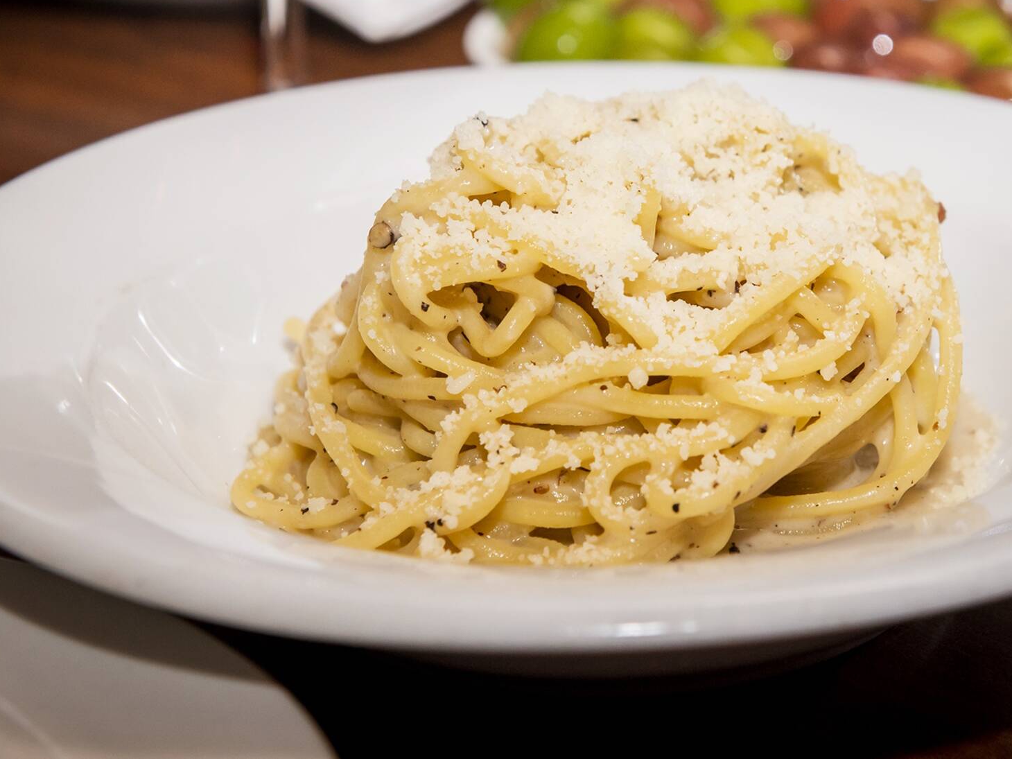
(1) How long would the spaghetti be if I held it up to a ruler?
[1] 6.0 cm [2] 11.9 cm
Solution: 2
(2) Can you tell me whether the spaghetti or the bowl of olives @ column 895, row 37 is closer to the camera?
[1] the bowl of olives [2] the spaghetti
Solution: 2
